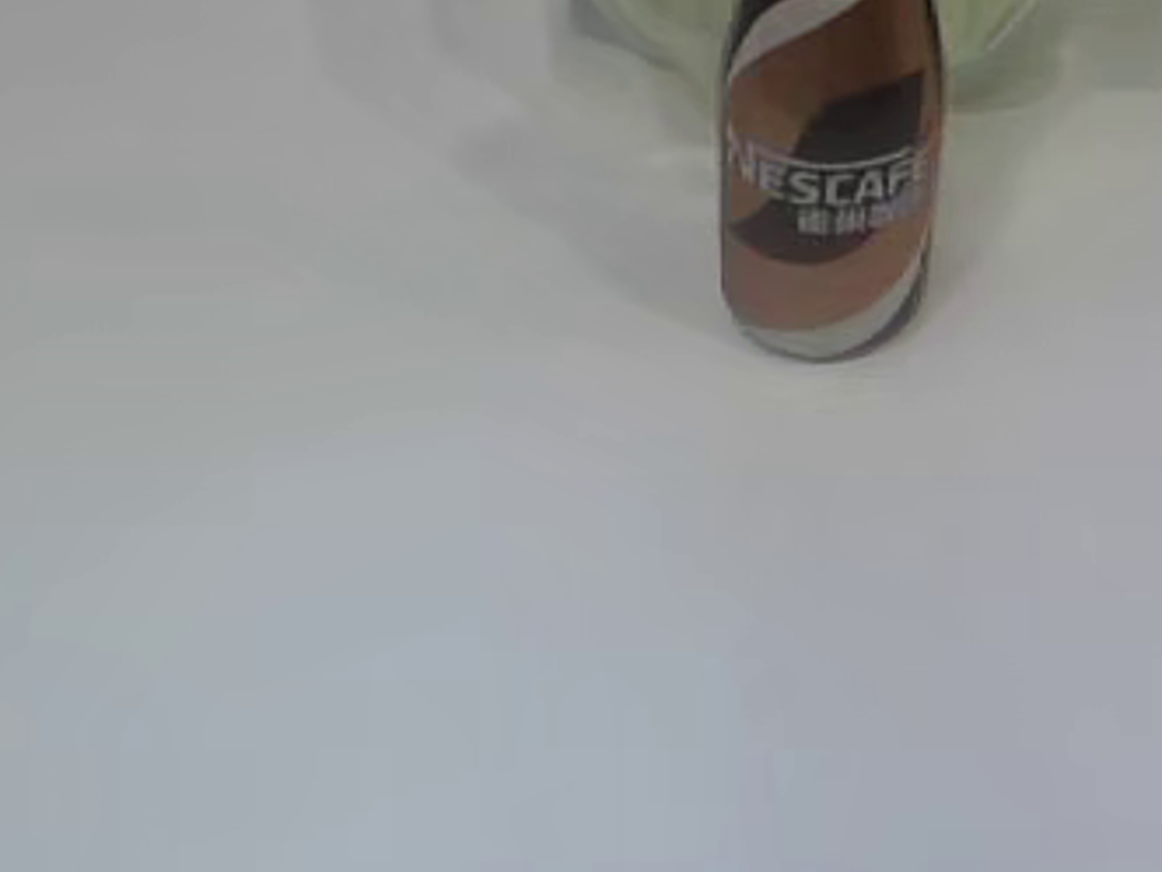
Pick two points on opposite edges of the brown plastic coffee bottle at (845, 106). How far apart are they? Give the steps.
Real size ~ 5.4 cm
Opposite edges: (722, 106), (943, 106)
Size in pixels = 943 - 722 = 221 px
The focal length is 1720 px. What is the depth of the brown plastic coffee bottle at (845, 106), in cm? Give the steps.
Depth = focal length * real size / size in pixels = 1720 * 5.4 / 221 = 42.0 cm
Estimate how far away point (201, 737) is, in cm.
39.9
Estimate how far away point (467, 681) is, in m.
0.41
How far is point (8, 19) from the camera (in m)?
0.58
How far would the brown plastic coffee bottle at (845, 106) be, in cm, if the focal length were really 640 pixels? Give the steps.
Depth = focal length * real size / size in pixels = 640 * 5.4 / 221 = 15.6 cm
